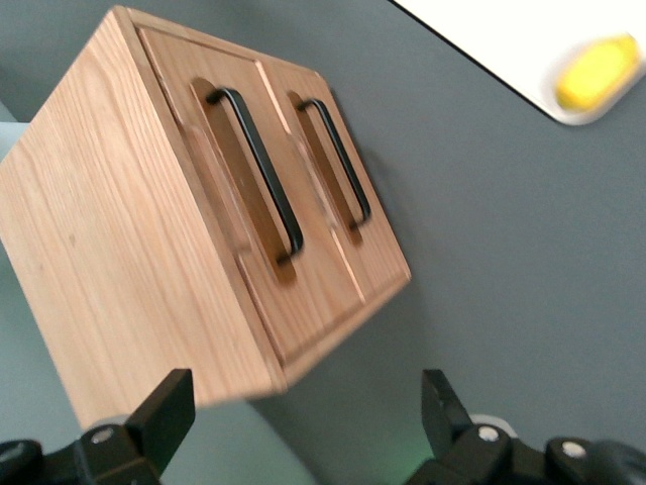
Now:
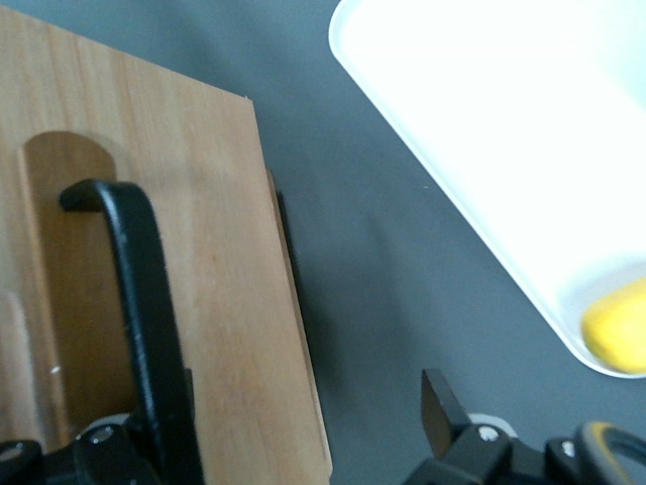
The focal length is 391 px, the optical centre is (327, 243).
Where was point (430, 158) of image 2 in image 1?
[442, 32]
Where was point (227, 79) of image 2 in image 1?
[274, 18]
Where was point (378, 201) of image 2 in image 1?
[409, 73]
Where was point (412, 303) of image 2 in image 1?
[446, 136]
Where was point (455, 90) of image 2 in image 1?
out of view
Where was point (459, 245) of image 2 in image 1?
[472, 84]
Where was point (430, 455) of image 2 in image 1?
on the gripper
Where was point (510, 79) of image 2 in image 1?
out of view
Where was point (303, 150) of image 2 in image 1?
[346, 54]
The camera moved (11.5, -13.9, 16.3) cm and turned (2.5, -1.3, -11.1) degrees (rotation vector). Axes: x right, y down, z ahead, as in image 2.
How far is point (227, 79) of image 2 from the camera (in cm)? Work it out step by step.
In image 1: (274, 18)
Lens distortion: small
Corrected for the turn = (274, 18) rotated by (-2.5, 1.3, 11.1) degrees = (326, 35)
Disparity in x = 326 - 227 = 99 px
Pixels from centre = 326 - 327 = -1 px
Depth = (focal length * move right - pixels from centre * move ahead) / disparity = (391 * 11.5 - (-1) * 16.3) / 99 = (4496.5 - (-16.3)) / 99 = 4512.8 / 99 = 45.6 cm
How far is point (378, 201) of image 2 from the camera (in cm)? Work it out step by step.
In image 1: (409, 73)
Lens distortion: small
Corrected for the turn = (409, 73) rotated by (-2.5, 1.3, 11.1) degrees = (446, 111)
Disparity in y = 111 - 201 = -90 px
Pixels from centre = 111 - 243 = -132 px
Depth = (focal length * move down - pixels from centre * move ahead) / disparity = (391 * (-13.9) - (-132) * 16.3) / (-90) = (-5434.9 - (-2151.6)) / (-90) = -3283.3 / (-90) = 36.5 cm
